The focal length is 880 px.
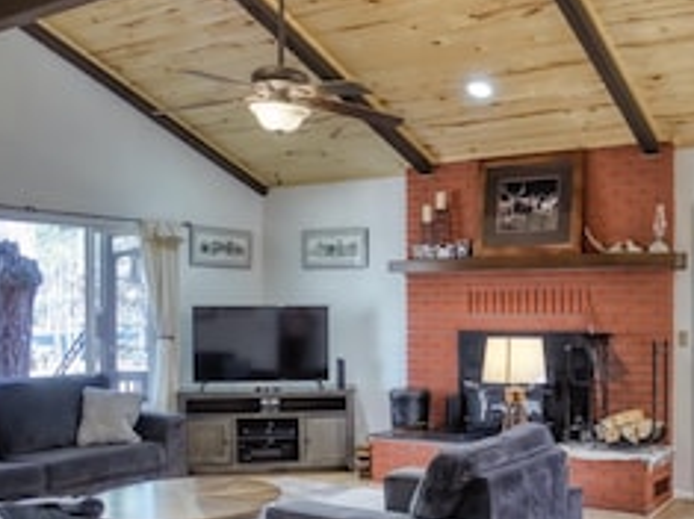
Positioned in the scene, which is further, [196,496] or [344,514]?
[196,496]

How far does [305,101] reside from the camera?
14.1ft

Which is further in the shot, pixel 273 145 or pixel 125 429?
pixel 273 145

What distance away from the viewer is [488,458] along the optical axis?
322cm

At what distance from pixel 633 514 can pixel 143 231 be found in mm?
4493

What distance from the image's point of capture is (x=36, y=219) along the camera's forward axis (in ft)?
22.8

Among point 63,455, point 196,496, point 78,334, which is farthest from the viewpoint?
point 78,334

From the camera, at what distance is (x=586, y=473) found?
5.81 meters

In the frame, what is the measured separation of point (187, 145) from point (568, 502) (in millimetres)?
5391

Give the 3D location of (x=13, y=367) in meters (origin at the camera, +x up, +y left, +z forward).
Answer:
(-0.81, 2.36, 6.79)

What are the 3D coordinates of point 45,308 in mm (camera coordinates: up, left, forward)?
(-396, 2222, 7092)

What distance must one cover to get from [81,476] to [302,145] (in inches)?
129

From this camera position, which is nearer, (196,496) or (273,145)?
(196,496)

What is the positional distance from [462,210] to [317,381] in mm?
1958

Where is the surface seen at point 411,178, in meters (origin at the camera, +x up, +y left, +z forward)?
(0.69, -0.60, 7.62)

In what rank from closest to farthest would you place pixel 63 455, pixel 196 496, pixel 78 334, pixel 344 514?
pixel 344 514, pixel 196 496, pixel 63 455, pixel 78 334

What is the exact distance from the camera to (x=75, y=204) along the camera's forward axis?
716cm

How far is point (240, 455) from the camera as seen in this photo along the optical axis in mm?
7407

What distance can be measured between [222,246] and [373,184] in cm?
150

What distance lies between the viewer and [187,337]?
25.7 ft

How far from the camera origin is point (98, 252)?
744 cm

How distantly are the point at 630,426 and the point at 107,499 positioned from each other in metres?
3.49

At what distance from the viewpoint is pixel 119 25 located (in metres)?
6.60
